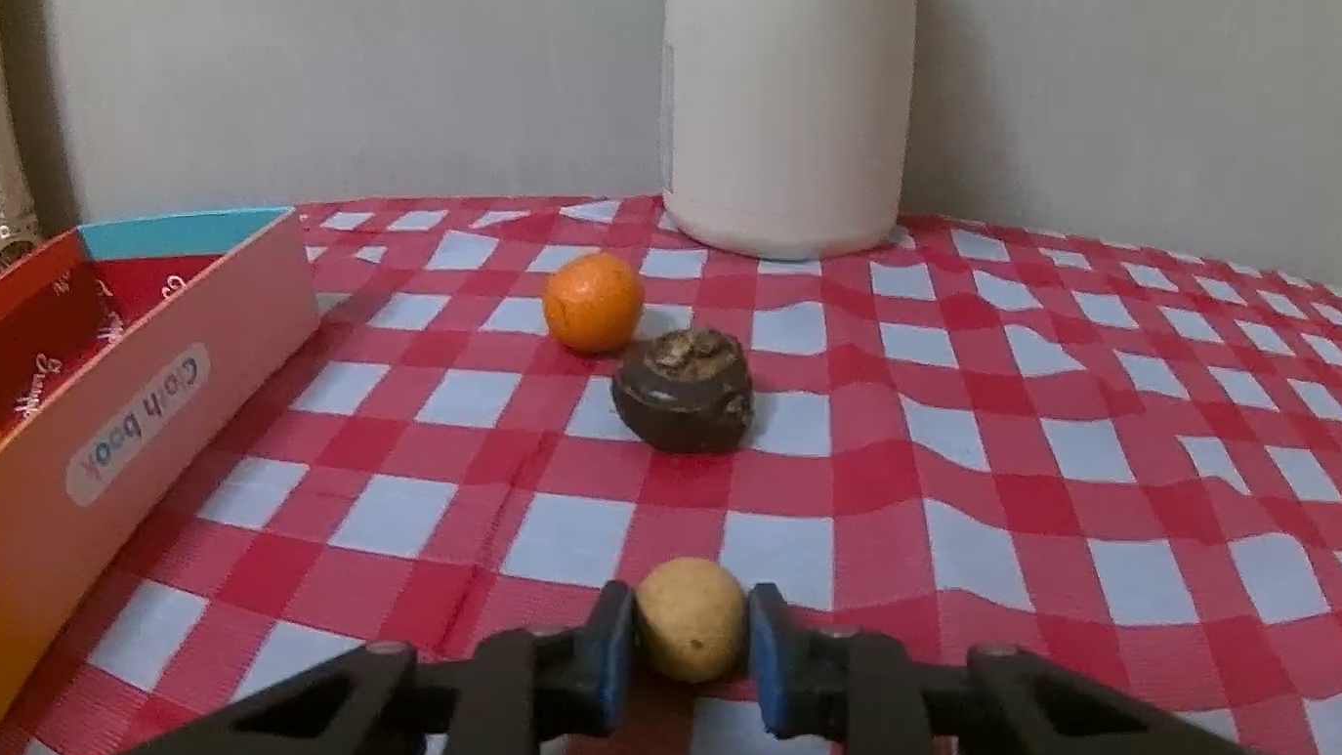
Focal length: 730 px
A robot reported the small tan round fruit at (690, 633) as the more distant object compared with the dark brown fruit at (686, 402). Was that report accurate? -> no
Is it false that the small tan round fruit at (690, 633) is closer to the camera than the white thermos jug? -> no
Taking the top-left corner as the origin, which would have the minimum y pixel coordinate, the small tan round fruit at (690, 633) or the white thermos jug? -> the white thermos jug
